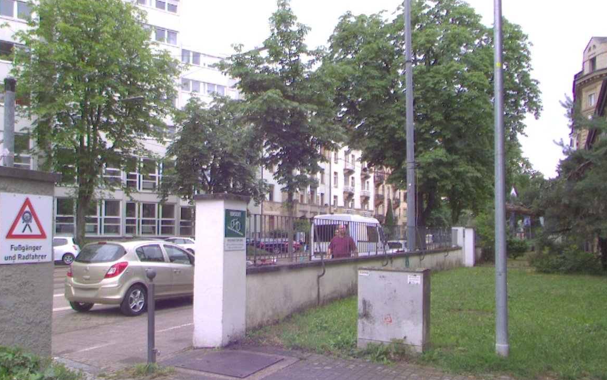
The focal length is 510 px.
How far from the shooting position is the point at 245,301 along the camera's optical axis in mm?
6759

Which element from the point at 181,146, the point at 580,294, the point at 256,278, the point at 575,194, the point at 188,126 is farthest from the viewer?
the point at 188,126

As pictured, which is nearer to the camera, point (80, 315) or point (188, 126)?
point (80, 315)

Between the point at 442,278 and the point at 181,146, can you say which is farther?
the point at 181,146

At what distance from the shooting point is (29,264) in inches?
154

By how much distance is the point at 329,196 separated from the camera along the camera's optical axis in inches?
3037

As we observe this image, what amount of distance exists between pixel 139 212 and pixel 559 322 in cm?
3989

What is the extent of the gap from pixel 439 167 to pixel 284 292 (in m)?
22.5

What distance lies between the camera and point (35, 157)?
3355 cm

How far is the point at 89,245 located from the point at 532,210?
13503 mm

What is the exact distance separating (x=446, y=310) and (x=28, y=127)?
108 ft

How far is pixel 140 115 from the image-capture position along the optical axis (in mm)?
28640

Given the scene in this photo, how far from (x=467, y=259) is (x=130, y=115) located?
65.1 ft

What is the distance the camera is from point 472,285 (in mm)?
13003

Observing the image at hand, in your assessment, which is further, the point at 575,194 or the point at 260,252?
the point at 575,194

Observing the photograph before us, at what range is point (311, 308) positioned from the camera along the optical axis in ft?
28.6

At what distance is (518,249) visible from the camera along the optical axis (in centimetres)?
2854

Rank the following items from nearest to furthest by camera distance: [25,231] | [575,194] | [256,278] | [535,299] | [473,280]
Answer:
1. [25,231]
2. [256,278]
3. [535,299]
4. [473,280]
5. [575,194]

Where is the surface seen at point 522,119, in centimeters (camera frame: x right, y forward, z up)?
(1334, 3302, 411)

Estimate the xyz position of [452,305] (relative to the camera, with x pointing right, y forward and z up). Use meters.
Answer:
(2.74, 9.67, -2.06)

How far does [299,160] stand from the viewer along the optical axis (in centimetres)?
1799

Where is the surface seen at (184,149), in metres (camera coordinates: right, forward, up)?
(-8.96, 38.12, 2.90)

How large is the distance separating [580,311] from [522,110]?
25.7 m
